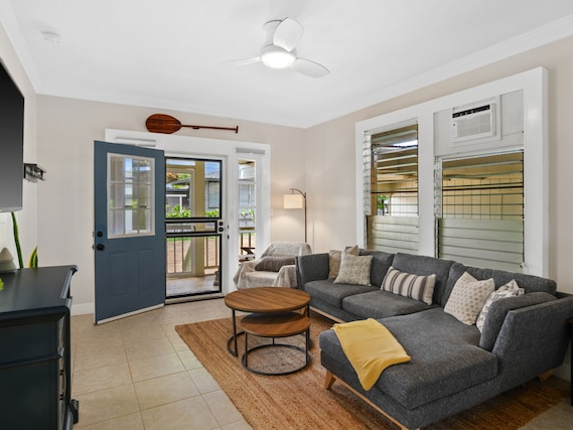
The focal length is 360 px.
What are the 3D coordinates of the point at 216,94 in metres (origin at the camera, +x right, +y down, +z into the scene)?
(-0.87, -1.50, 4.51)

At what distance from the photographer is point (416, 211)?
389cm

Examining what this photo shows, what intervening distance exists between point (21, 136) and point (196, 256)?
14.6 ft

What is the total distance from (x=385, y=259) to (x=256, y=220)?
2.31m

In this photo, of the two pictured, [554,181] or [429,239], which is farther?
[429,239]

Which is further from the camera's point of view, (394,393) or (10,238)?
(10,238)

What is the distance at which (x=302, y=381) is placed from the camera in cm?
271

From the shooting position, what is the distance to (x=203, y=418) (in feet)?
7.45

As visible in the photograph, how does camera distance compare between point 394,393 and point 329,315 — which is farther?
point 329,315

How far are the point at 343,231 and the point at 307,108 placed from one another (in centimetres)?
182

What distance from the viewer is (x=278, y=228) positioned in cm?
569

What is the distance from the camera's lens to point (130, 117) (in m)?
4.65

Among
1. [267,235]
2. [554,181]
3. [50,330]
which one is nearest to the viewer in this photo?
[50,330]

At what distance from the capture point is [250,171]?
18.3ft

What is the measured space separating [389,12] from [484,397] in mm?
2647

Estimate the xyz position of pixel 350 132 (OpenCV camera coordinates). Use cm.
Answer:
(88, -112, 488)

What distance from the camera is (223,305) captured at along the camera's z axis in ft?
15.8

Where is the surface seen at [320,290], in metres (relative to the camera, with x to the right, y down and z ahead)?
(0.37, 0.80, 3.84)

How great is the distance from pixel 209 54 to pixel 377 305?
8.99ft

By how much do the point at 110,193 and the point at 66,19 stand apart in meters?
1.97

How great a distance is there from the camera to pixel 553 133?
2.78 meters

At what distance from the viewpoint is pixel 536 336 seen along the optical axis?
2.29 metres

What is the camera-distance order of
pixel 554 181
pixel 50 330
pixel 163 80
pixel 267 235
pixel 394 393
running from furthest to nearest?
pixel 267 235 → pixel 163 80 → pixel 554 181 → pixel 394 393 → pixel 50 330
